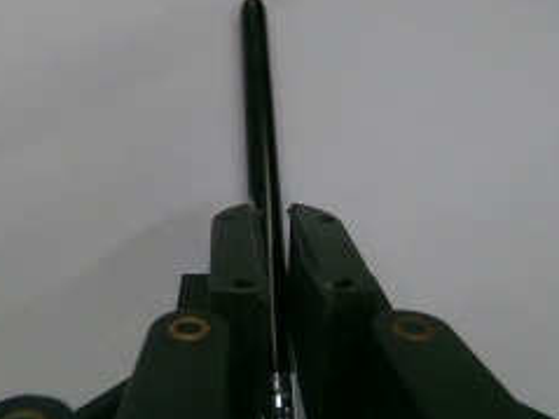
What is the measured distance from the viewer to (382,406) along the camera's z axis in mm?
69

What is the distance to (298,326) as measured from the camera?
0.085 meters

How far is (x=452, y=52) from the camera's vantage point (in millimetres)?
151

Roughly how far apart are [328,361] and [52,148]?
85 millimetres

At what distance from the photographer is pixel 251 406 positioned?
0.075 metres

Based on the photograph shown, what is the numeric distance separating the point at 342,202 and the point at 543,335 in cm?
5.3

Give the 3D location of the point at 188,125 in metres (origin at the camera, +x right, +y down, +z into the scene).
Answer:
(-0.023, -0.021, 0.127)

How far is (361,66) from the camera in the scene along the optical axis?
0.144 metres

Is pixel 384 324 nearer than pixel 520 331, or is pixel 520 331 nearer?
pixel 384 324

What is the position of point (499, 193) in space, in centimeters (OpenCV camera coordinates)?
(5.4, -0.4, 13.2)

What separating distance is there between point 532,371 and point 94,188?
0.105m

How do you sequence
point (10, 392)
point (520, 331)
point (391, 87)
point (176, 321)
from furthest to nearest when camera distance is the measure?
point (391, 87)
point (520, 331)
point (10, 392)
point (176, 321)

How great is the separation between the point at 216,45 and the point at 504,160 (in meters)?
0.081

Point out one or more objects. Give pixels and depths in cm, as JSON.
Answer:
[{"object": "black brush", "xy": [258, 104], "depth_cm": 12.9}]

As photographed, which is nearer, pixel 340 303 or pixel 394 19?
pixel 340 303

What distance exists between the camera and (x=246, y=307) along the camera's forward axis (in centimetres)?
7.2

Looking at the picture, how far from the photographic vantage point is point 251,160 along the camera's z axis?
0.406 ft

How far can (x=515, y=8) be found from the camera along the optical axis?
16.2cm
